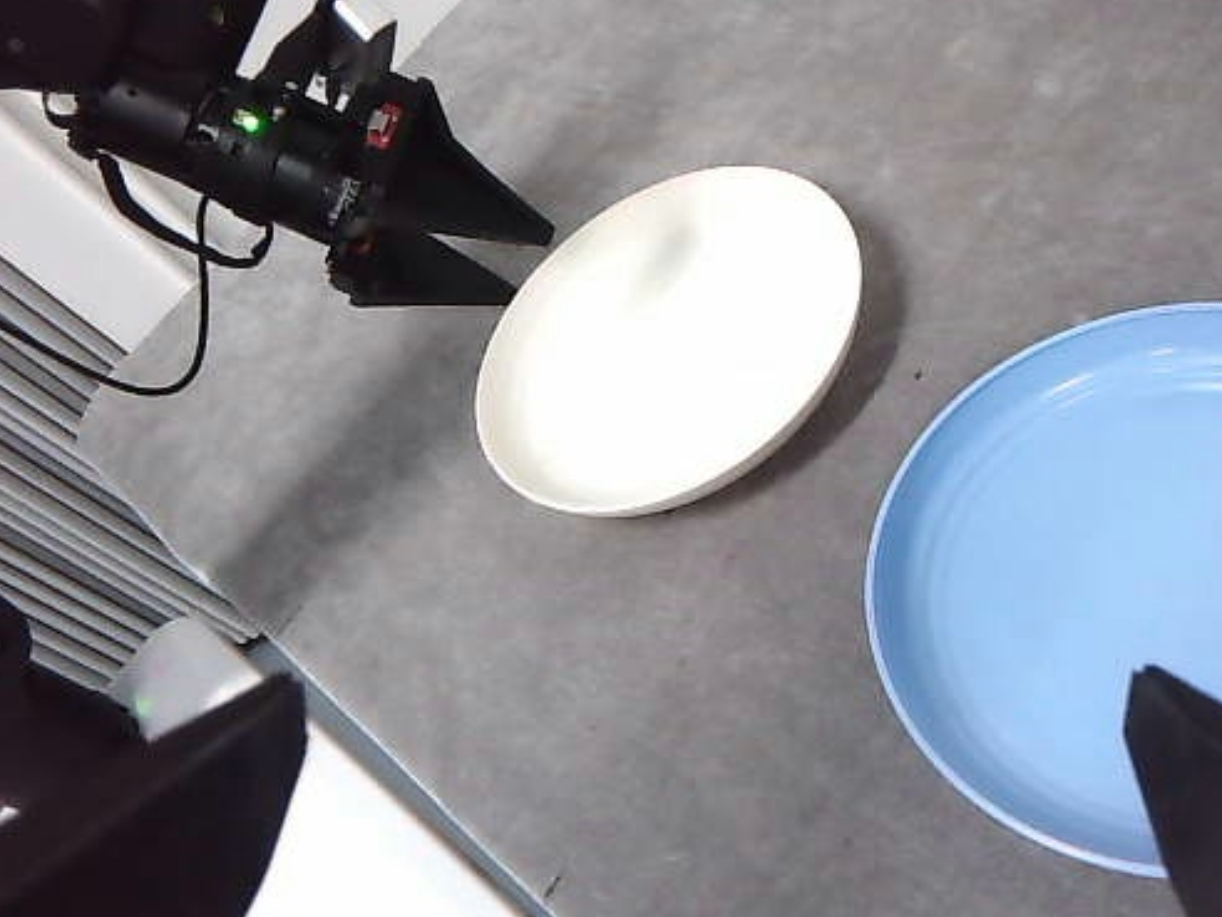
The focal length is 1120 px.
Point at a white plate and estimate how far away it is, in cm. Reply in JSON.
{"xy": [674, 341], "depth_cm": 54.0}
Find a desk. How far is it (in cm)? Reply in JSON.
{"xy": [1094, 68], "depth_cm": 51.8}
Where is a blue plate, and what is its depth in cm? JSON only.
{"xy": [1193, 575], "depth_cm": 36.7}
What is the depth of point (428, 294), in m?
0.522
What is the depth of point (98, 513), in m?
1.456
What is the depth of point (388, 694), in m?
0.501
